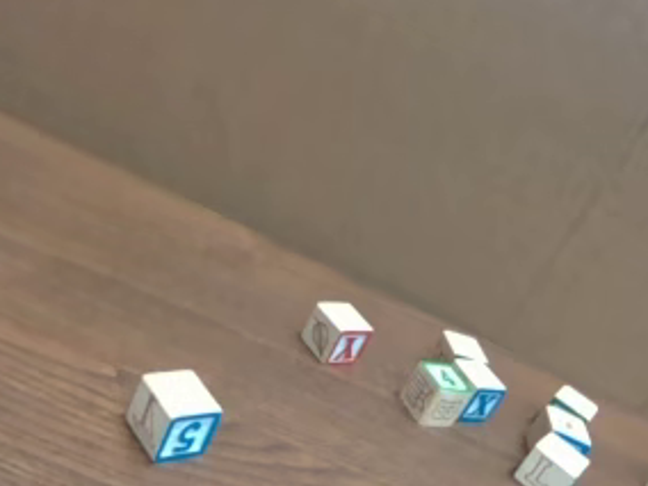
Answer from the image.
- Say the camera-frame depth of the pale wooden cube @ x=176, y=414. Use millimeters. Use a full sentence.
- The pale wooden cube @ x=176, y=414 has a depth from the camera of 337 millimeters.
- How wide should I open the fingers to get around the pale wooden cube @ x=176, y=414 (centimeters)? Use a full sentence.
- Side to side, the width of the pale wooden cube @ x=176, y=414 is about 3.9 centimeters.
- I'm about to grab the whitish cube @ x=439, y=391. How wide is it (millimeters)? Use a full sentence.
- The whitish cube @ x=439, y=391 measures 40 millimeters across.
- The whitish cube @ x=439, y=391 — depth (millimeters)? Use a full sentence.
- The distance from the camera to the whitish cube @ x=439, y=391 is 469 millimeters.
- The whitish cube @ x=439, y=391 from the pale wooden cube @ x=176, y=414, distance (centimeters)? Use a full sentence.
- The segment joining the whitish cube @ x=439, y=391 and the pale wooden cube @ x=176, y=414 has a length of 19.1 centimeters.
